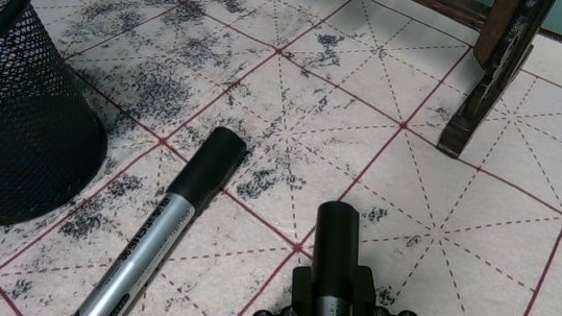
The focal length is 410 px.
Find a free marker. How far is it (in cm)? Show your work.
Pixel: (149, 264)
Endpoints: (120, 254), (151, 277)
Span in pixels = sqrt((151 - 120)^2 + (277 - 254)^2) = 39 px
True span ≈ 1.7 cm
Depth = focal length * true span / span in pixels = 410 * 1.7 / 39 = 17.9 cm
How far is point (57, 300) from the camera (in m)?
0.179
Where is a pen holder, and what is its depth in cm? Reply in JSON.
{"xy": [23, 107], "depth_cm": 16.8}
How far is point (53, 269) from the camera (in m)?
0.187
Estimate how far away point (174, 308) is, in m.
0.180
